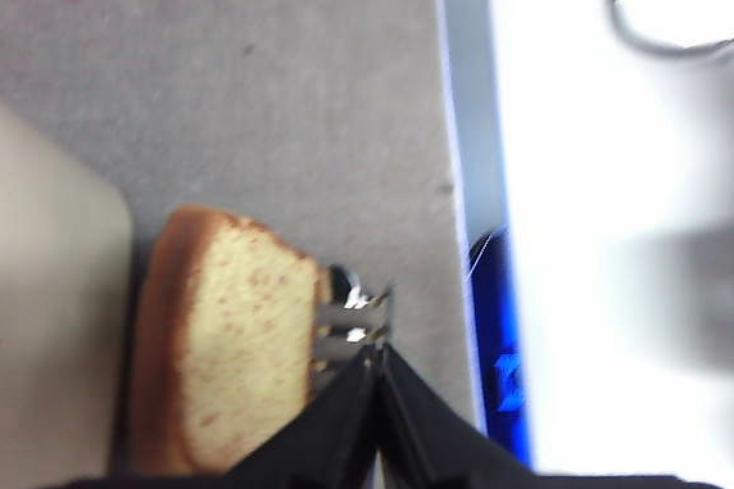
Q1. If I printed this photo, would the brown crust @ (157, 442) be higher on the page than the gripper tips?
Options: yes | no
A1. no

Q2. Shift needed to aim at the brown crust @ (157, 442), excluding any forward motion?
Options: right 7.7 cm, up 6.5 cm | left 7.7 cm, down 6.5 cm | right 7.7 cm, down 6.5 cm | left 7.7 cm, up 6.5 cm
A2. left 7.7 cm, down 6.5 cm

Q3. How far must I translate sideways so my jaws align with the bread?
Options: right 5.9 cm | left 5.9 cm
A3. left 5.9 cm

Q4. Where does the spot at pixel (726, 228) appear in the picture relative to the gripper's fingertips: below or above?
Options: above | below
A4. above

